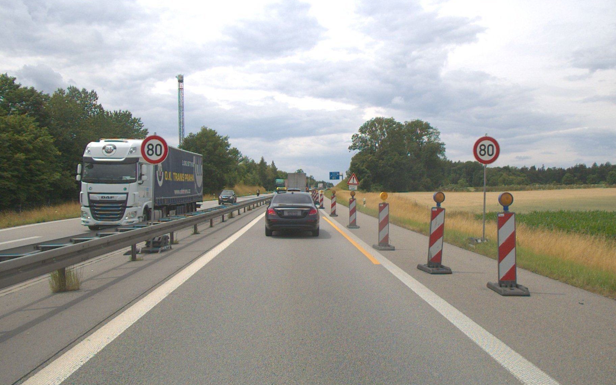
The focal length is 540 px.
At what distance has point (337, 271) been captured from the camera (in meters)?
10.6

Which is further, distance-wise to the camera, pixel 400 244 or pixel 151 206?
pixel 151 206

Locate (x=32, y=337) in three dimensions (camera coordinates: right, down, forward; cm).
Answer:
(-295, 148, 583)

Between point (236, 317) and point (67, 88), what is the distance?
8189cm

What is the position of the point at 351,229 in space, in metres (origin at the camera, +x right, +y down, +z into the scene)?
(1.73, 1.40, 21.73)

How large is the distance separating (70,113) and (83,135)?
174 inches

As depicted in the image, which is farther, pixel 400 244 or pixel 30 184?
pixel 30 184

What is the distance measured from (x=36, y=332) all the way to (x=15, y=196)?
195ft

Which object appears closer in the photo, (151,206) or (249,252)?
(249,252)

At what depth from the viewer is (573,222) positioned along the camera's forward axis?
35.8 meters

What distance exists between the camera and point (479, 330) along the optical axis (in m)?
5.99

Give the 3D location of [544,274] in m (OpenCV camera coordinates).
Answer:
(4.42, 1.46, 10.19)

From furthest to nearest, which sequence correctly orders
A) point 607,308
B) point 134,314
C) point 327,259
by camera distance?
point 327,259, point 607,308, point 134,314

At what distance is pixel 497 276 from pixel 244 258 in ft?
18.9

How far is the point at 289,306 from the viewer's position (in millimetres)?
7150

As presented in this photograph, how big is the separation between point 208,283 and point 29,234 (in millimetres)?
15998

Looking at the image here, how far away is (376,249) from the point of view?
14.3m

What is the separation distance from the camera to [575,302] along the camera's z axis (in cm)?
756

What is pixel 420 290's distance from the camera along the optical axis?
27.5 feet

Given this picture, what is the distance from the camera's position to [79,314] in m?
6.92

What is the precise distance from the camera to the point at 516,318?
21.6ft

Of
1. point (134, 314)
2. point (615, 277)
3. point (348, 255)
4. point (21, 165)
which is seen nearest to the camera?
point (134, 314)

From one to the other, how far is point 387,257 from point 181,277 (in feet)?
16.8
